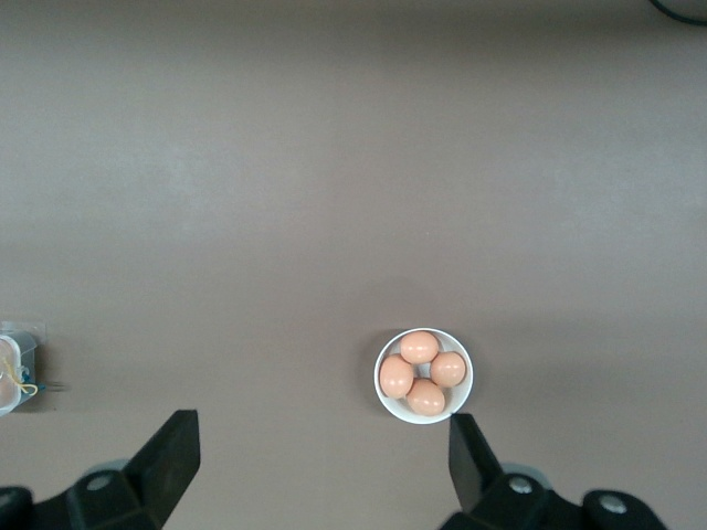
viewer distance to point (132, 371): 0.57 meters
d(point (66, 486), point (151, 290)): 0.30 meters
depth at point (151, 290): 0.56 meters
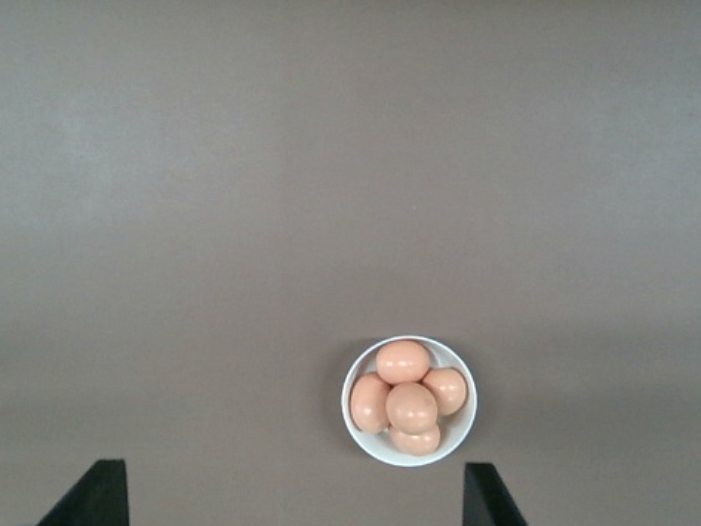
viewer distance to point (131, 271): 0.55 meters
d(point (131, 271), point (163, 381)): 0.11 meters
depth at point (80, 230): 0.55 meters
